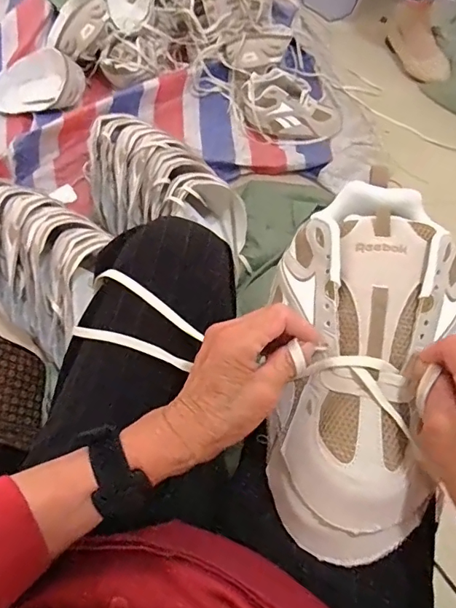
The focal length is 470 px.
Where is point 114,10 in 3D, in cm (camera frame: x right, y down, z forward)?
(-31.5, -81.7, 130.0)

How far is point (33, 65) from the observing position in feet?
3.988

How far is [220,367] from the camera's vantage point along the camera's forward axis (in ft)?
0.996

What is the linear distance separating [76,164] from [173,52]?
16.92 inches

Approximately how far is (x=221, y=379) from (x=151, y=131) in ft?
2.417

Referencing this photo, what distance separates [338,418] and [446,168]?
913 mm

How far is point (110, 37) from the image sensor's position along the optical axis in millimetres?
1164

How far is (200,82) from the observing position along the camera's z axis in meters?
1.190

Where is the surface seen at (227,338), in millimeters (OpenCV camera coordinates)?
(0, 23, 307)

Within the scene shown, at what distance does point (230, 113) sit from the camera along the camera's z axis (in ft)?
3.813

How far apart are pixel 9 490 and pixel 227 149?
0.943 m

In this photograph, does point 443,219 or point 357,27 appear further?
point 357,27

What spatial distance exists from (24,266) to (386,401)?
2.234 feet

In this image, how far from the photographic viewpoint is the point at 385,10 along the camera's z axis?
129.0 cm

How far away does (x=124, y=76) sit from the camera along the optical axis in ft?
3.909

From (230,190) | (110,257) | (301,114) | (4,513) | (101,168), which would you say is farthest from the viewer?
(301,114)

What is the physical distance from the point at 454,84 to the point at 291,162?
0.493 metres

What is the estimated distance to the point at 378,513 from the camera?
31.8 centimetres

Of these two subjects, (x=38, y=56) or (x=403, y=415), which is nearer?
(x=403, y=415)

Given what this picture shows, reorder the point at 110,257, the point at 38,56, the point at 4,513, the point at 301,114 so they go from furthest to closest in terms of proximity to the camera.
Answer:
the point at 38,56 → the point at 301,114 → the point at 110,257 → the point at 4,513

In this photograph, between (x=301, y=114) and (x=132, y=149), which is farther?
(x=301, y=114)

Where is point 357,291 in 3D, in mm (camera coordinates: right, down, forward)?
(97, -9, 351)

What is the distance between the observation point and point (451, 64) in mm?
1171
